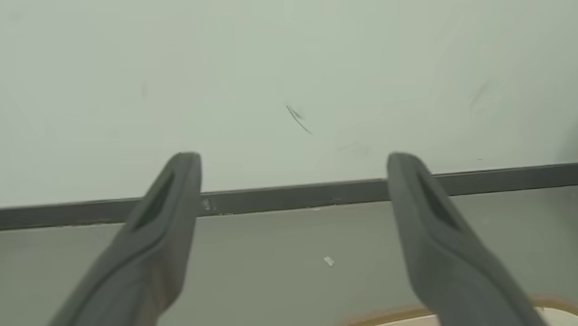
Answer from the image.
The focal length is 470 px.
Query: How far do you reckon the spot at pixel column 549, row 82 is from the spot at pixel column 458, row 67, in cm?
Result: The estimated distance from the spot at pixel column 458, row 67 to the spot at pixel column 549, row 82 is 13.3 centimeters.
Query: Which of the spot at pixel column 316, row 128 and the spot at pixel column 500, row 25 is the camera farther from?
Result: From the camera's viewpoint, the farther of the spot at pixel column 316, row 128 and the spot at pixel column 500, row 25 is the spot at pixel column 316, row 128.
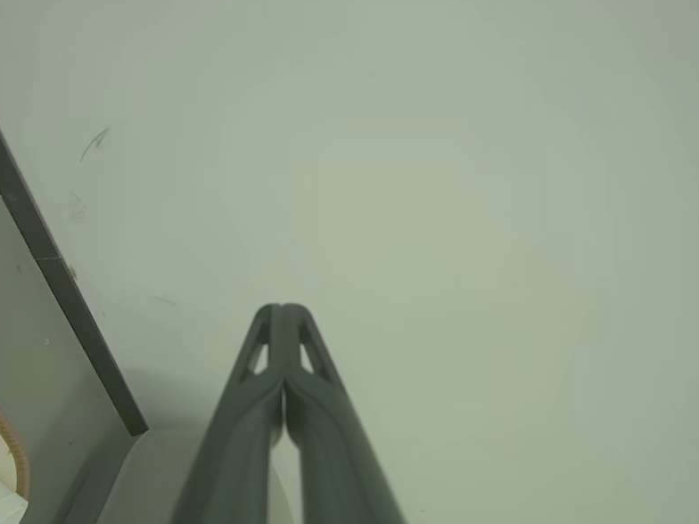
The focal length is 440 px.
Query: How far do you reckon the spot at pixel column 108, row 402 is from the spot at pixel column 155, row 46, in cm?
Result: The estimated distance from the spot at pixel column 155, row 46 to the spot at pixel column 108, row 402 is 61.5 centimeters.
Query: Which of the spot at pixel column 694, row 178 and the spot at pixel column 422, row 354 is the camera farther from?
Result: From the camera's viewpoint, the farther of the spot at pixel column 694, row 178 and the spot at pixel column 422, row 354 is the spot at pixel column 422, row 354.
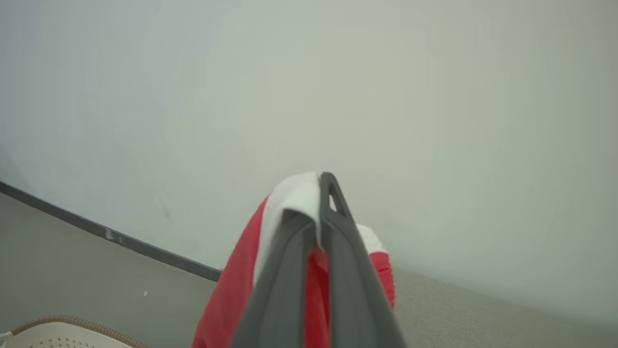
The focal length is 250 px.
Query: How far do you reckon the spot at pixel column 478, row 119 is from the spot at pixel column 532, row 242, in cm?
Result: The estimated distance from the spot at pixel column 532, row 242 to the spot at pixel column 478, row 119 is 27.7 centimeters.
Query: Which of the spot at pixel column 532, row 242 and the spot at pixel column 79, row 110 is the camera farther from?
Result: From the camera's viewpoint, the farther of the spot at pixel column 532, row 242 and the spot at pixel column 79, row 110 is the spot at pixel column 79, row 110.
